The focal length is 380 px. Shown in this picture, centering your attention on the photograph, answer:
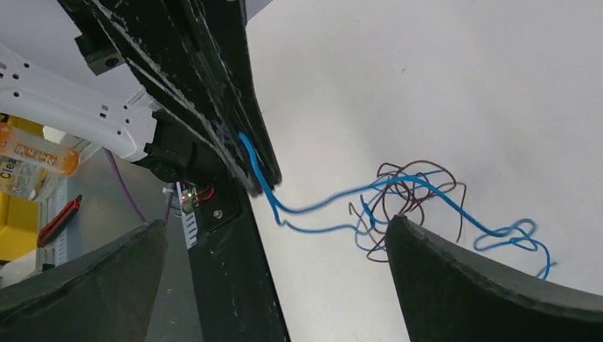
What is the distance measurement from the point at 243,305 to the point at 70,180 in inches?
24.08

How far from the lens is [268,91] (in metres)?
0.616

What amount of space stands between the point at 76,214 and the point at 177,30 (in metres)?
0.823

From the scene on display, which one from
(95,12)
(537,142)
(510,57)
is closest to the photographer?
(95,12)

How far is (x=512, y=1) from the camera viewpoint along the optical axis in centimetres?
45.8

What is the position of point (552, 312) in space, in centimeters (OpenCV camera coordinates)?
(4.0, 2.3, 6.2)

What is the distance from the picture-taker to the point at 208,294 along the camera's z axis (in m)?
0.539

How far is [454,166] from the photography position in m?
0.427

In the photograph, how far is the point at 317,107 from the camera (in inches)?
21.75

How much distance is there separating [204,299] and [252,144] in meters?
0.449

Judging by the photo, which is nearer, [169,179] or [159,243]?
[159,243]

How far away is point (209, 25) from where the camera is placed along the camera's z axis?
0.418 ft

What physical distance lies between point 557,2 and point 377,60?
0.202 metres

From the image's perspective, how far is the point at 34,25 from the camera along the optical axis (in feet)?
2.140

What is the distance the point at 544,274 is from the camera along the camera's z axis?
1.157 feet

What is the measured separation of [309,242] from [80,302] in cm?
41.2

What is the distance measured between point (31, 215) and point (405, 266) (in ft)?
8.441

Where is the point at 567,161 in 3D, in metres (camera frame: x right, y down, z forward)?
(0.254, -0.009, 0.375)

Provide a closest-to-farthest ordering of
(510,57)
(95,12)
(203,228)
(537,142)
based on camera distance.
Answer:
(95,12) < (537,142) < (510,57) < (203,228)

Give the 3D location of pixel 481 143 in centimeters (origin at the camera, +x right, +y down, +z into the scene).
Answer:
(19.4, -3.0, 42.1)

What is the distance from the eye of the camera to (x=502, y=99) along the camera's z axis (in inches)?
16.74

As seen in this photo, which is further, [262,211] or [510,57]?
[262,211]

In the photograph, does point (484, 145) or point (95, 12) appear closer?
point (95, 12)
